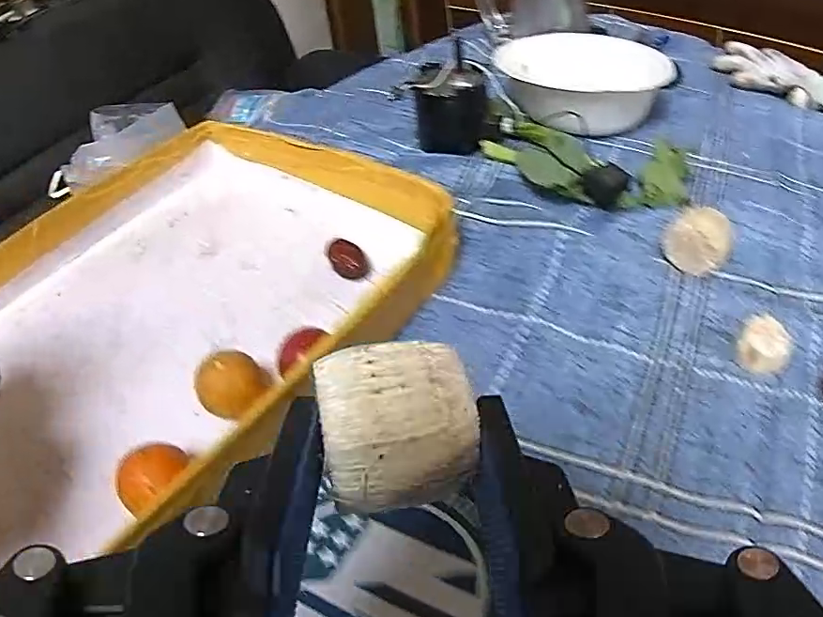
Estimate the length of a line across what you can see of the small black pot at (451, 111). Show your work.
Physical size ~ 5.5 cm
Edges: (415, 103), (487, 91)
Apparent size = sqrt((487 - 415)**2 + (103 - 91)**2) = 73 px
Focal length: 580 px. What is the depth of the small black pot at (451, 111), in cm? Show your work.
Depth = focal length * physical size / apparent size = 580 * 5.5 / 73 = 43.7 cm
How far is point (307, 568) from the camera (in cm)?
20.1
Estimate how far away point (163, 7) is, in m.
1.05
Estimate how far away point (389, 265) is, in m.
0.34
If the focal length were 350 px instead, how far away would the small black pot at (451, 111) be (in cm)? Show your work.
Depth = focal length * physical size / apparent size = 350 * 5.5 / 73 = 26.4 cm
